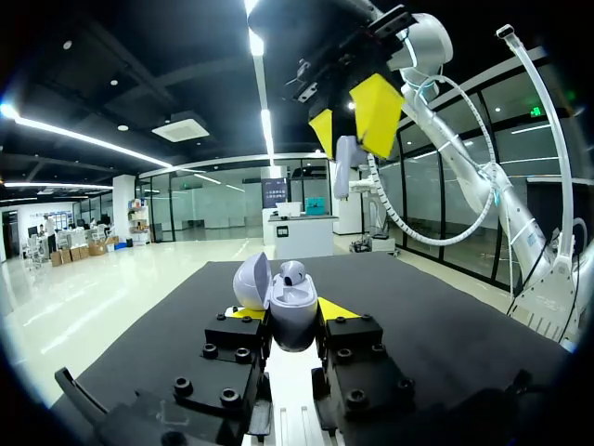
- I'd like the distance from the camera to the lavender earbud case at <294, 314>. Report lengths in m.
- Approx. 0.089 m.
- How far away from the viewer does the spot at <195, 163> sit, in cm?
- Approx. 450.2 cm.
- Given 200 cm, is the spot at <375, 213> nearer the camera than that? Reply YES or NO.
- NO.
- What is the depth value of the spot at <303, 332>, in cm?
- Approx. 9.3 cm.
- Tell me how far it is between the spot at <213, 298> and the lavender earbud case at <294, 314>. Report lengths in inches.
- Approx. 15.5 in.
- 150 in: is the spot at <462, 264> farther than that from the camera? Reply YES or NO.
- NO.
